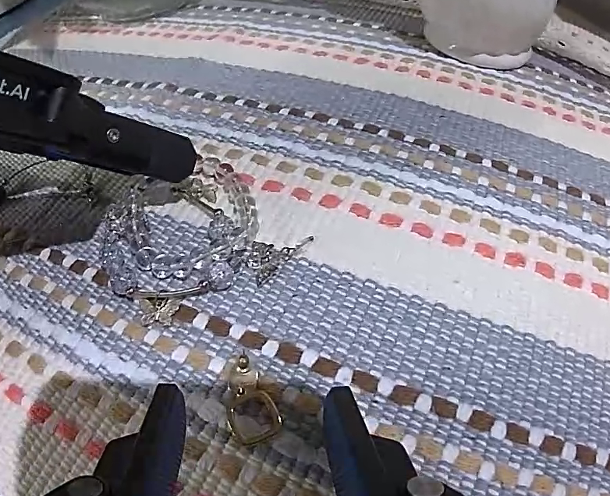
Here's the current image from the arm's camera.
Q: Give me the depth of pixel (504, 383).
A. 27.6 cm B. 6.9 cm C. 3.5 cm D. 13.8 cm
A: D
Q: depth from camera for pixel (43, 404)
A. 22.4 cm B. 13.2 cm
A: B
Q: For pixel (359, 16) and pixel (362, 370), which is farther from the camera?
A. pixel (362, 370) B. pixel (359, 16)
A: B
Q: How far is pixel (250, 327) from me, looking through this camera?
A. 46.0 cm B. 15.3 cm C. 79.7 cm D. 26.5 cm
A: B
